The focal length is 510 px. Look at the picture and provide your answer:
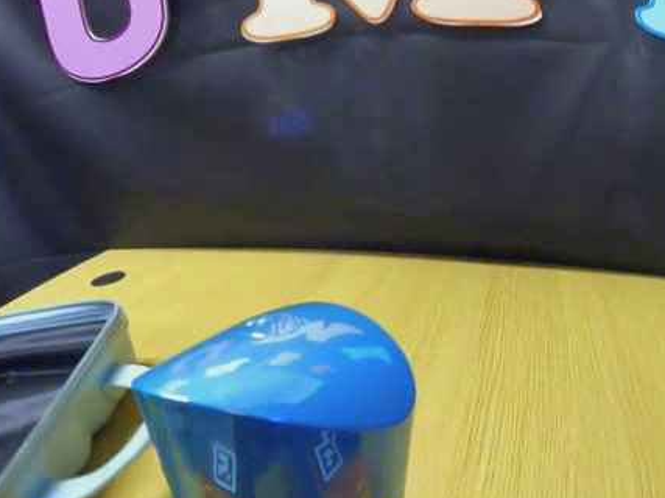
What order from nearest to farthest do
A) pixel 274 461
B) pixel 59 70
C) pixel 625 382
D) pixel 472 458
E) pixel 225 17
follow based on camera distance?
pixel 274 461
pixel 472 458
pixel 625 382
pixel 225 17
pixel 59 70

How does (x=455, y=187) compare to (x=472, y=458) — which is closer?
(x=472, y=458)

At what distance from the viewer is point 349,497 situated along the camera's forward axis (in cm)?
6.6

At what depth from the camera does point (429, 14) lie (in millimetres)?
558

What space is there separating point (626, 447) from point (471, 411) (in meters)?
0.12

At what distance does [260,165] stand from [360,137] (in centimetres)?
14.8

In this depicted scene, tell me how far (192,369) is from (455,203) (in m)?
0.60

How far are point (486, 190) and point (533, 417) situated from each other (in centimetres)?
36.4

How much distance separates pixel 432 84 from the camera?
23.08 inches

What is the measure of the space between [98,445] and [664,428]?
0.44 m

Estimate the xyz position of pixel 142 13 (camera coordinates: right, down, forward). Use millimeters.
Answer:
(-268, -427, 643)

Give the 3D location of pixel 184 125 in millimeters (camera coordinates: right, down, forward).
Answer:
(-210, -217, 701)

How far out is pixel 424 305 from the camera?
525 mm

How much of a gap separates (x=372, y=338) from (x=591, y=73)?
60.5 cm

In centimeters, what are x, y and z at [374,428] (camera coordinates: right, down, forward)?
(0.6, 2.8, 6.6)

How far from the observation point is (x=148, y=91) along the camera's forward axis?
696 mm

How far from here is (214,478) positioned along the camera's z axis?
0.06 m

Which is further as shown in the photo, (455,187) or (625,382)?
(455,187)

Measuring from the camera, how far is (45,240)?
0.87 metres

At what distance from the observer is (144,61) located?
677 millimetres

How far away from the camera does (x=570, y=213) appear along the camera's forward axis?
1.918 feet

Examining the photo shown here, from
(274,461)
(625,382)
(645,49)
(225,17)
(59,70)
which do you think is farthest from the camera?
(59,70)

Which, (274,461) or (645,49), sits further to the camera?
(645,49)
